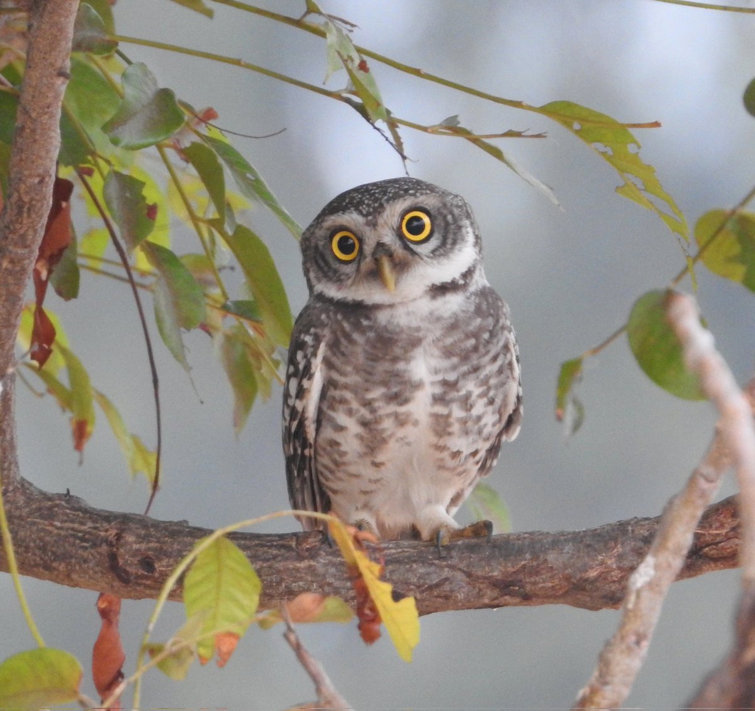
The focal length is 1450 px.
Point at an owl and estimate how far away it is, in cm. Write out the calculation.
Location: (397, 365)
Opposite edges: (389, 537), (404, 177)
Size in pixels = sqrt((404 - 389)^2 + (537 - 177)^2) = 360 px
Physical size: about 18.6 cm
Depth = focal length * physical size / size in pixels = 1450 * 18.6 / 360 = 74.9 cm
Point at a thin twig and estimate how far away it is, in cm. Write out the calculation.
Location: (146, 336)
Opposite edges: (82, 173), (148, 511)
Size in pixels = sqrt((148 - 82)^2 + (511 - 173)^2) = 344 px
Physical size: about 15.0 cm
Depth = focal length * physical size / size in pixels = 1450 * 15.0 / 344 = 63.2 cm
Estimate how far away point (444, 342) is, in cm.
73.9
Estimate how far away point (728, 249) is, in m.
0.584
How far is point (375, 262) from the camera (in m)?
0.742
